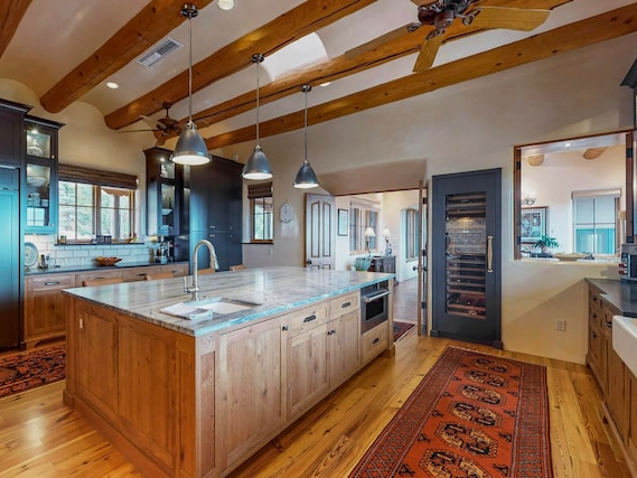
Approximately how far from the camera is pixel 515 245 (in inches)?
148

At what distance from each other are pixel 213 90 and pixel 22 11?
75.9 inches

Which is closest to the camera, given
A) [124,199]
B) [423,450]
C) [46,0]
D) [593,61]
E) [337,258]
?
[423,450]

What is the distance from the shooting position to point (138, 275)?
4.54 metres

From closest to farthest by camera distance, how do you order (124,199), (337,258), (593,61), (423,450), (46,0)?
(423,450), (46,0), (593,61), (124,199), (337,258)

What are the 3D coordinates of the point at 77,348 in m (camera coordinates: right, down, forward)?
(-1.75, 0.80, 2.28)

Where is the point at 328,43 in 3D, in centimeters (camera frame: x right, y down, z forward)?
(9, -192, 315)

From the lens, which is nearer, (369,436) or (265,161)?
(369,436)

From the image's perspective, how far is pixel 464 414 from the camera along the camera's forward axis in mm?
2407

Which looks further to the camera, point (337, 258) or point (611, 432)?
point (337, 258)

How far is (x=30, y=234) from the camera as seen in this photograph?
3.97 m

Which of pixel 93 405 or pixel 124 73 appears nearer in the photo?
pixel 93 405

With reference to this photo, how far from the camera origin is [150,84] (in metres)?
3.93

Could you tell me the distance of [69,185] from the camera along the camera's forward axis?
4.38 metres

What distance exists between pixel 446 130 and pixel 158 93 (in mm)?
3652

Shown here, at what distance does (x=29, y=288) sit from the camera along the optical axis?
3.58 metres

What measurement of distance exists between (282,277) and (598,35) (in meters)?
3.53

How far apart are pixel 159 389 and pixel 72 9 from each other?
10.5ft

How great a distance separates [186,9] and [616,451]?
13.6 feet

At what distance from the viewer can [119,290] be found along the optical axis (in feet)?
7.70

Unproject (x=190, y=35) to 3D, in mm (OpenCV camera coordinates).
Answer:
(-1155, -1838, 2864)

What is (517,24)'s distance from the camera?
2.09m

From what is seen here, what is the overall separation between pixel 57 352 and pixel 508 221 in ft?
17.5
